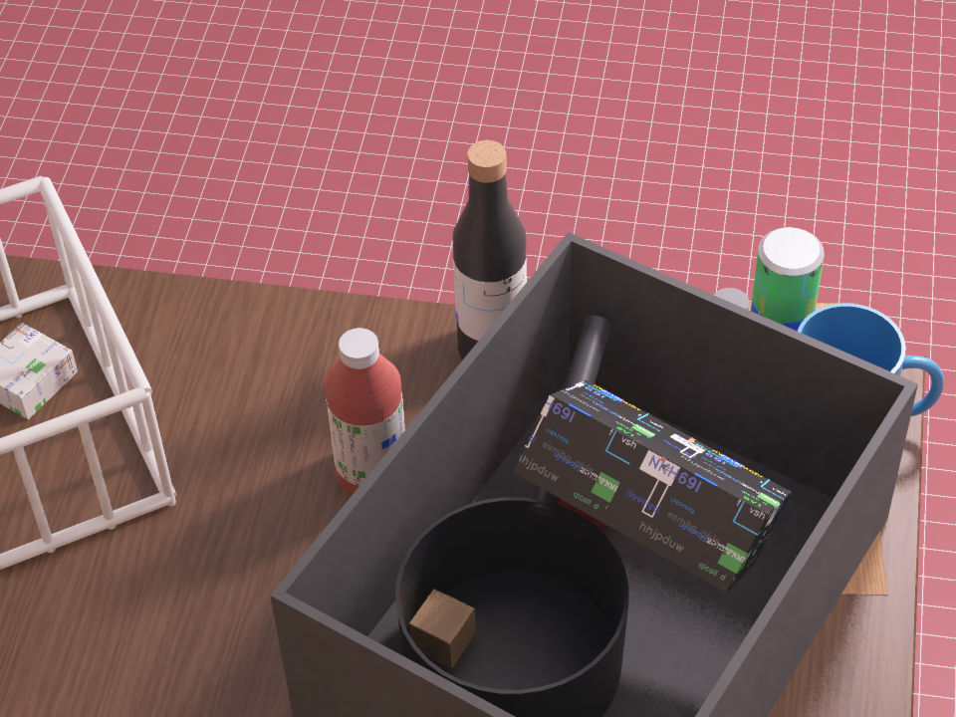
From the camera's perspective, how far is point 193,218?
2.73 metres

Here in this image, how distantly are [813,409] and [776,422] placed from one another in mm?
45

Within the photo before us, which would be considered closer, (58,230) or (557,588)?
(557,588)

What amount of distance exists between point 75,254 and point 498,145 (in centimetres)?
35.4

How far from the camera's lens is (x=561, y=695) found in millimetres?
1428

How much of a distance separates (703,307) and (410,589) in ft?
1.02

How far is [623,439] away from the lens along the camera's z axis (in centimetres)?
142.1

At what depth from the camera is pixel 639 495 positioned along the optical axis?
1.42 metres

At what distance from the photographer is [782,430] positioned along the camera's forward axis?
5.268 ft

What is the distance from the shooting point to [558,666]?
5.019ft

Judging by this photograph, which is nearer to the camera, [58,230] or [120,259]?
[58,230]

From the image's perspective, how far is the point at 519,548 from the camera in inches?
61.56

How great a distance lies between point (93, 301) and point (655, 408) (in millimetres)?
468

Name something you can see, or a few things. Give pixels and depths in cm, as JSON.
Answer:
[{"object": "pot", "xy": [527, 593], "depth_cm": 157.3}]

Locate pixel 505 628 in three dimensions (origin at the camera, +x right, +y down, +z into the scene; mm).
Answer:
(21, 208, 1553)

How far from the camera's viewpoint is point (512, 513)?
153.1 cm

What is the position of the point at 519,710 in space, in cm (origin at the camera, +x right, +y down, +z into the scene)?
(2.9, 24.9, 143.1)

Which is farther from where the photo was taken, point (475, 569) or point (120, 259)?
point (120, 259)
